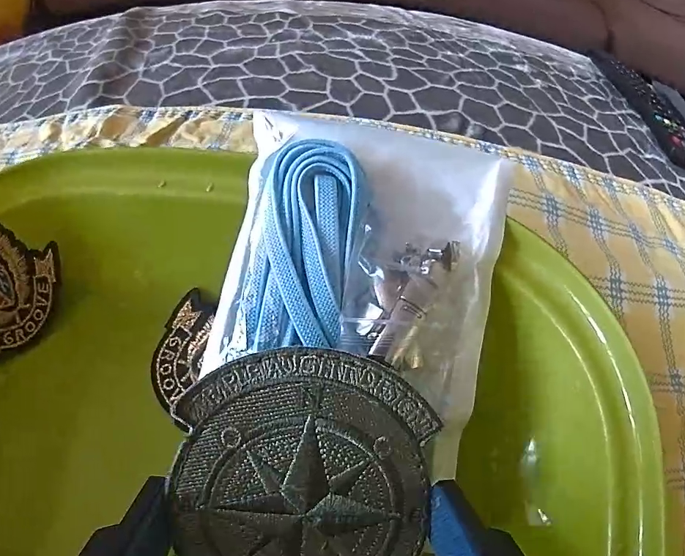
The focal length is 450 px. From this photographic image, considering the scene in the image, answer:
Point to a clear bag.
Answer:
(430, 224)

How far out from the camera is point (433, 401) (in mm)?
117

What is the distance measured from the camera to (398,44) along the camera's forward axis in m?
0.339

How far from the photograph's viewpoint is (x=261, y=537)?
0.304 ft

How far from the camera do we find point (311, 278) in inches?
4.96

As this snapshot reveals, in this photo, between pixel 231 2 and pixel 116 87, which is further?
pixel 231 2

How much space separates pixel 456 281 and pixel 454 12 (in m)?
0.834

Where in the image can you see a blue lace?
(298, 246)

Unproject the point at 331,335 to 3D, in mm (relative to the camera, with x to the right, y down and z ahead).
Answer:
(-3, 15, 120)

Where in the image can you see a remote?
(657, 107)

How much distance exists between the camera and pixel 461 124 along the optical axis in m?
0.266

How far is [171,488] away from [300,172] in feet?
0.310

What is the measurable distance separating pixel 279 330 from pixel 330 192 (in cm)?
4.3

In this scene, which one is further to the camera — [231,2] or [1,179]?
[231,2]

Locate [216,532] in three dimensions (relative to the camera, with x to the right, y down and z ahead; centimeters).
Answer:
(-3.0, 6.0, 9.2)

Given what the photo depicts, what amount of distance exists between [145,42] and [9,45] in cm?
24.3

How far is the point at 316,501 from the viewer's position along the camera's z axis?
0.318ft

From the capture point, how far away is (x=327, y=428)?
0.102 meters

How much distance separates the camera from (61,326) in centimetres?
15.3

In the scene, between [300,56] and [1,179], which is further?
[300,56]
